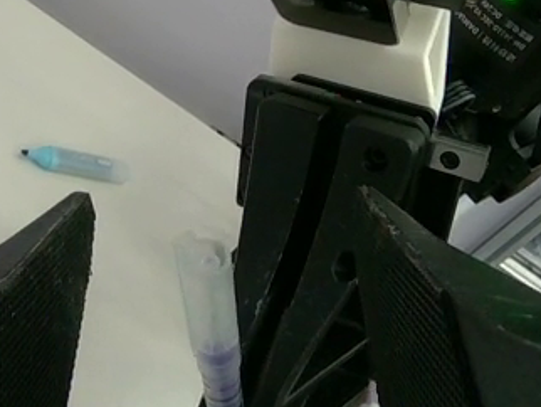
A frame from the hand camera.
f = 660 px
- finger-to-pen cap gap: 15 millimeters
